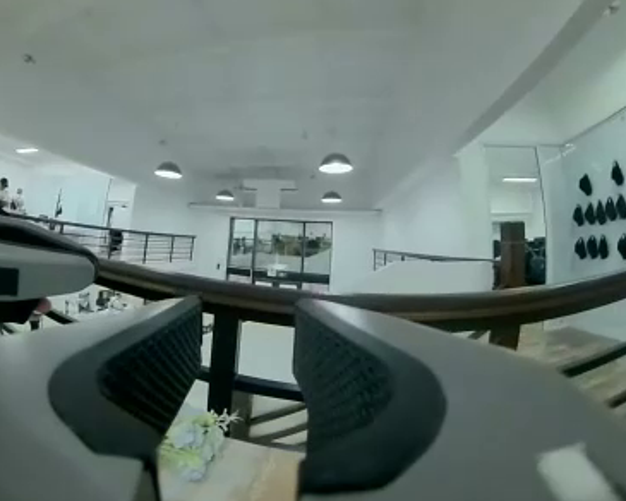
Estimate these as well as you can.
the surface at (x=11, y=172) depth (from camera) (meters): 2.823
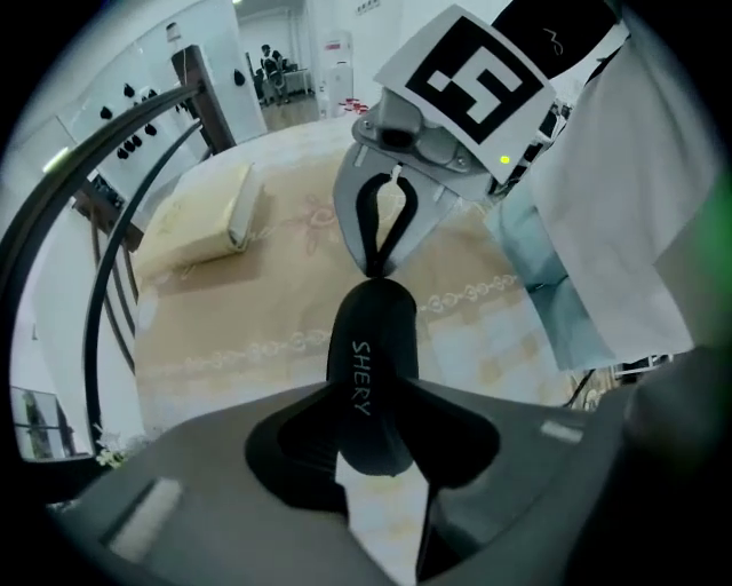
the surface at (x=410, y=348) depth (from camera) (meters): 0.117
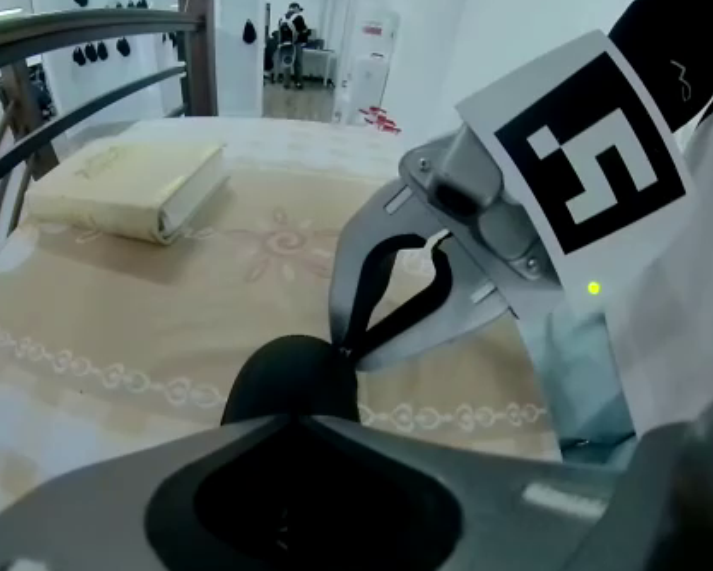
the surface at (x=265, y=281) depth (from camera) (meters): 0.204
